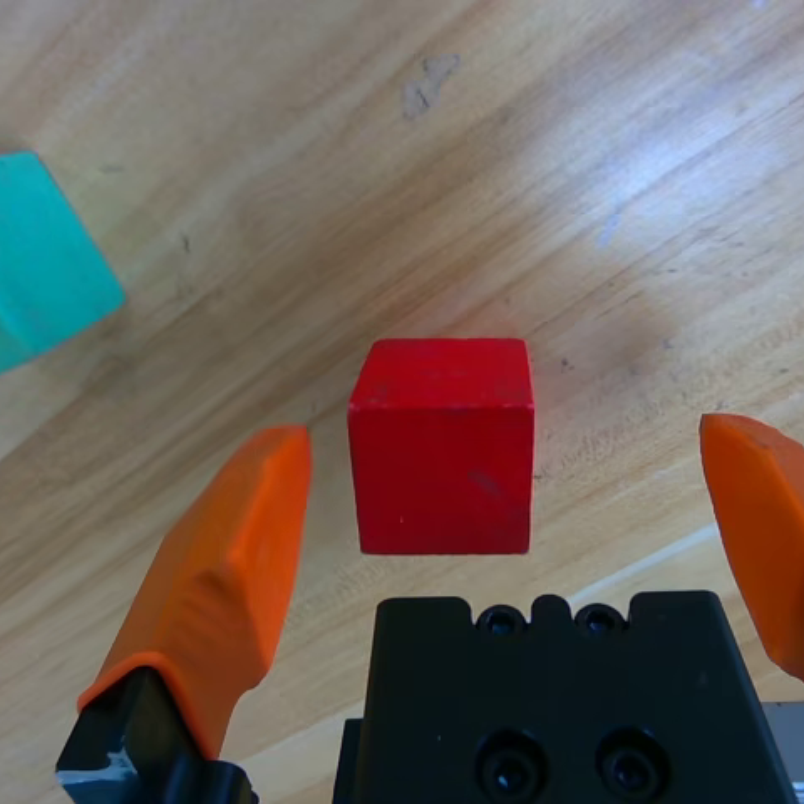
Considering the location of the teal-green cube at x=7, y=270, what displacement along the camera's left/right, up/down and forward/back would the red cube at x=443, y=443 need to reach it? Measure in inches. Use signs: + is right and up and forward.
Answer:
-3.6, +1.4, -0.2
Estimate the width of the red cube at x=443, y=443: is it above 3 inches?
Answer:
no
